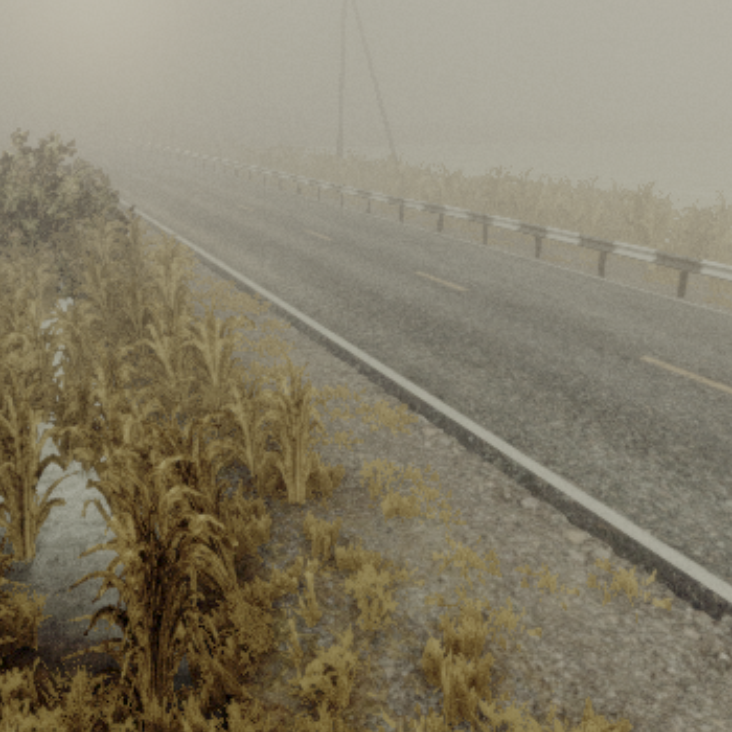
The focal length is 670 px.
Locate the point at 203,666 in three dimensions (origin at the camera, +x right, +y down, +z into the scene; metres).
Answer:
(-1.29, 2.26, 5.40)

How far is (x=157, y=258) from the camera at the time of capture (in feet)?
37.5

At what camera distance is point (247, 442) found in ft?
25.4

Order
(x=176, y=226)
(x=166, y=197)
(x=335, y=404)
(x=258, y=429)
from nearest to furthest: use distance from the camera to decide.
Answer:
(x=258, y=429), (x=335, y=404), (x=176, y=226), (x=166, y=197)

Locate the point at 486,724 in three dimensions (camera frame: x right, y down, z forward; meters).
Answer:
(0.76, 2.42, 5.27)

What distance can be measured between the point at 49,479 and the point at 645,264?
1531 centimetres

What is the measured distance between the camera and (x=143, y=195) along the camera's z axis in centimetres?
2750

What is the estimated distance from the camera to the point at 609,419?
363 inches

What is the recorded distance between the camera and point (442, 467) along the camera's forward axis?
838 cm

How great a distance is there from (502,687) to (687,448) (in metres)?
4.27

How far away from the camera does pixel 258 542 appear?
684 cm

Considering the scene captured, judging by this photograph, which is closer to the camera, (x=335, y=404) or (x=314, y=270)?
(x=335, y=404)

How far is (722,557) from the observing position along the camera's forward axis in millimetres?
6904

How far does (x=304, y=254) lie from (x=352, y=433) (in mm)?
9253

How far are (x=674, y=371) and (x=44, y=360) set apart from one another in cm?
908

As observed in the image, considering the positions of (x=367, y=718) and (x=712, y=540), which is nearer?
(x=367, y=718)

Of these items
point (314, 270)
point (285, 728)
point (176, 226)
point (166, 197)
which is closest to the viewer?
point (285, 728)

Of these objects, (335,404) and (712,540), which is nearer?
(712,540)

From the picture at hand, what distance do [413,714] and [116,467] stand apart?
3275mm
